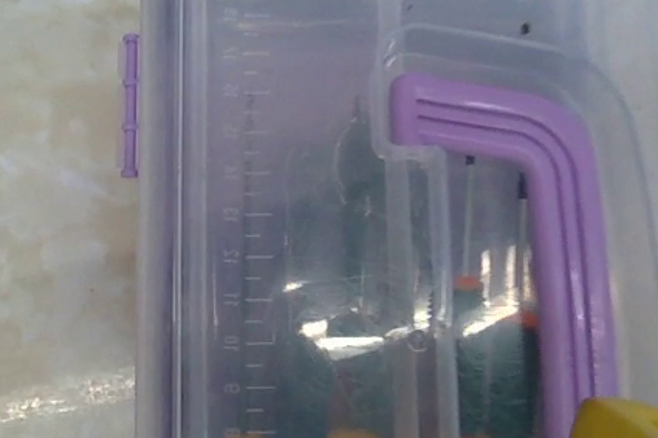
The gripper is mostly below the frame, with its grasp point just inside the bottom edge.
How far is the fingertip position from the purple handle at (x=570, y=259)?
Around 96 millimetres

